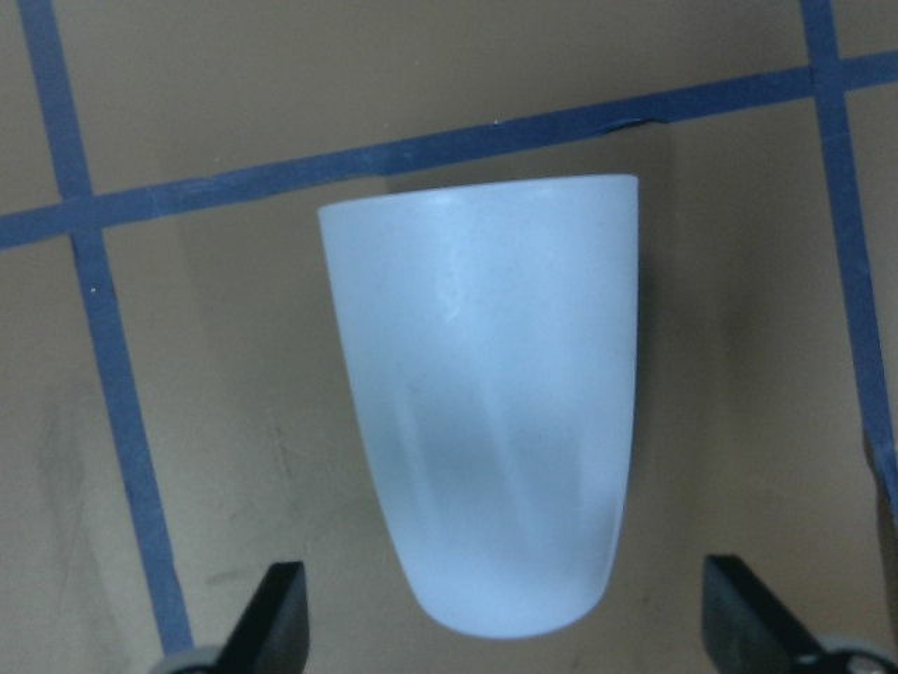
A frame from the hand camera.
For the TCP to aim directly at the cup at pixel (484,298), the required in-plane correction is 0.5 cm to the left and 6.9 cm up.
